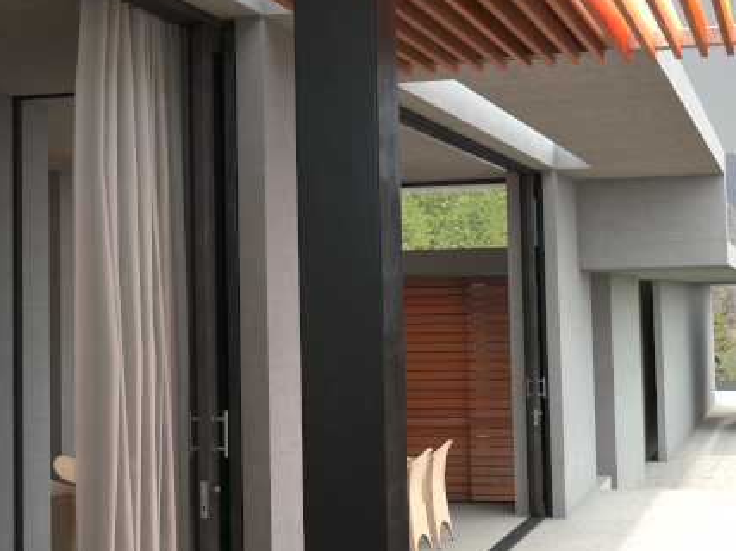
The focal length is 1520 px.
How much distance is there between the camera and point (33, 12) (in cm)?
631

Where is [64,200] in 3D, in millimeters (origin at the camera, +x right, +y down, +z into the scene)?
(-2700, -670, 13505)

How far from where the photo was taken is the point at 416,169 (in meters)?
14.1

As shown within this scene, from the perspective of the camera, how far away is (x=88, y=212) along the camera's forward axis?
19.2 feet

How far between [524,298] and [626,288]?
19.2 feet

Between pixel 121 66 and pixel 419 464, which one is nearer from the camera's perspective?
pixel 121 66

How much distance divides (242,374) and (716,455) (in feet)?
68.4

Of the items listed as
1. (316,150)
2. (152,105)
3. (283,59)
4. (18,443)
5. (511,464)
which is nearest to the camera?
(316,150)

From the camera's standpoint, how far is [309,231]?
7.17ft

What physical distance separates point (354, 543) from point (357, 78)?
2.16 ft

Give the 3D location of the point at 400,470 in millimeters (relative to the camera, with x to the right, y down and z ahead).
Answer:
(47, 282, 2226)

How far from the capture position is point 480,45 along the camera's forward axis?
6301mm

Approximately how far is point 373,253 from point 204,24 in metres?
4.39

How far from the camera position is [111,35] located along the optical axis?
19.5 ft

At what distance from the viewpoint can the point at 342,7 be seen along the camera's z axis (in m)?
2.18

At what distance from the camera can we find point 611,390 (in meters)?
18.4

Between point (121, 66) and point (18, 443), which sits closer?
point (121, 66)

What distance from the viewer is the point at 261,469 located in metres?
6.45

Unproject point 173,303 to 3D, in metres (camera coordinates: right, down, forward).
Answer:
(-0.82, 0.12, 6.42)

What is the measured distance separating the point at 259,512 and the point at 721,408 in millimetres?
32444

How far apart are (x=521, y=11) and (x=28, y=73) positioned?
306cm

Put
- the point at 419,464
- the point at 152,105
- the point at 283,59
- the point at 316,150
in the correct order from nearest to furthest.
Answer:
1. the point at 316,150
2. the point at 152,105
3. the point at 283,59
4. the point at 419,464

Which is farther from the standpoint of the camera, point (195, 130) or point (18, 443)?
point (18, 443)
